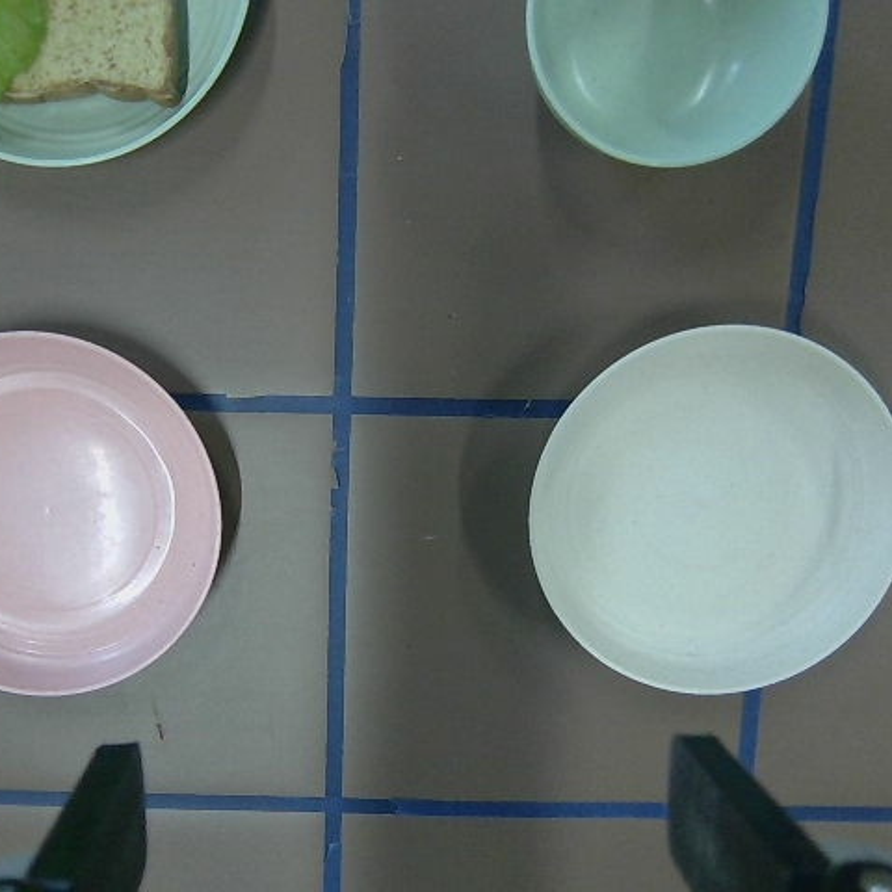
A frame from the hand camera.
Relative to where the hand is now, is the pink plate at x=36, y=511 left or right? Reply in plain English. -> My answer: left.
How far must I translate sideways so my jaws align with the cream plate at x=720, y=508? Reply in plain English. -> From here, 20.1 cm to the right.
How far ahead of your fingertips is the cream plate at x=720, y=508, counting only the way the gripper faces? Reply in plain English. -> 31.6 cm ahead.
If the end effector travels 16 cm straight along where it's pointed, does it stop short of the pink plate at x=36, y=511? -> Yes
